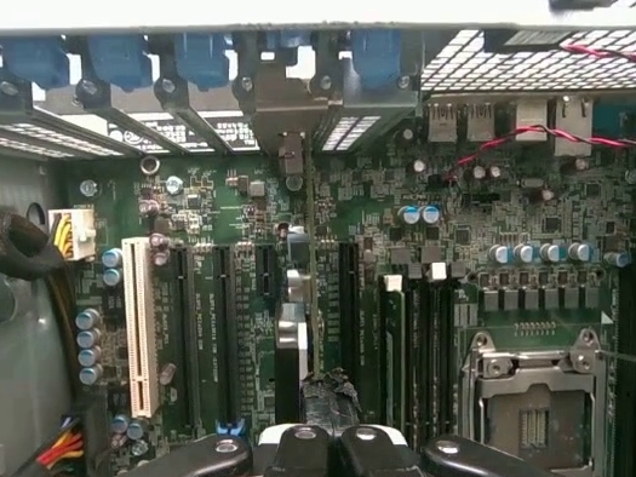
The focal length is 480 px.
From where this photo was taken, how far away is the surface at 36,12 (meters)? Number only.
0.082
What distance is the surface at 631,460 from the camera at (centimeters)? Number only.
25.1
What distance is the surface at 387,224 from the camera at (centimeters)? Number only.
23.8
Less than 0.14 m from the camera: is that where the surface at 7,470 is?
no
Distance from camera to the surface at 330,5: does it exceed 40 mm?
yes
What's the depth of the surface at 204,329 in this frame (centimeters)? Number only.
23.6
